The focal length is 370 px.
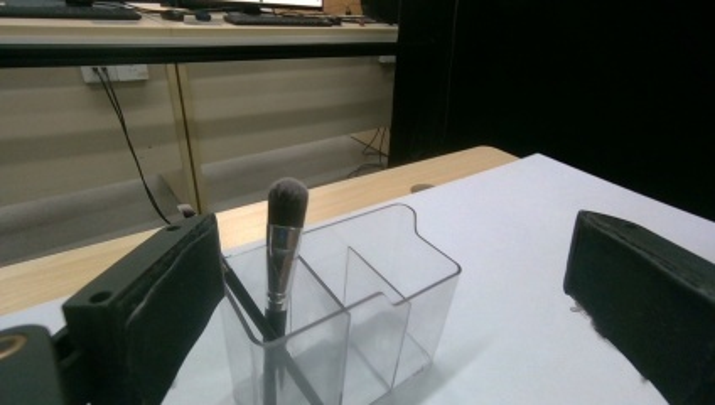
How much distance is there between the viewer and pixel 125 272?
0.06 m

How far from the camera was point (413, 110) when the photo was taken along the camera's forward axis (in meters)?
1.45

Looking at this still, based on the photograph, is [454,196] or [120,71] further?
[120,71]

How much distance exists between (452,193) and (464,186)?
3.0 cm

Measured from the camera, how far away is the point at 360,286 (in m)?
0.23

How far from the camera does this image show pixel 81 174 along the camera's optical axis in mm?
1157

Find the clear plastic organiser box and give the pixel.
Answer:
[354,296]

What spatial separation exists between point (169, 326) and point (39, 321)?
0.899ft

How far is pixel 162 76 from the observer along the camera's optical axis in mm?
1200

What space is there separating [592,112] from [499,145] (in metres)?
0.34

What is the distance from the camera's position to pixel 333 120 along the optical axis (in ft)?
5.75

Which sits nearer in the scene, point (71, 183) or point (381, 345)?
point (381, 345)

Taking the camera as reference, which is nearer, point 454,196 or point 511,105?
point 454,196

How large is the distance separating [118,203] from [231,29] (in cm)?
82.5

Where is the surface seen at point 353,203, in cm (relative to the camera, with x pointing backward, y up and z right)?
(-47.6, -0.2, -0.4)

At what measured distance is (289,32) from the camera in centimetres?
139.9

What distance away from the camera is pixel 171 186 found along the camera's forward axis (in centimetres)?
150.5

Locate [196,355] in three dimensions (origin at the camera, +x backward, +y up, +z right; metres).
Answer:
(-0.246, -0.104, -0.108)
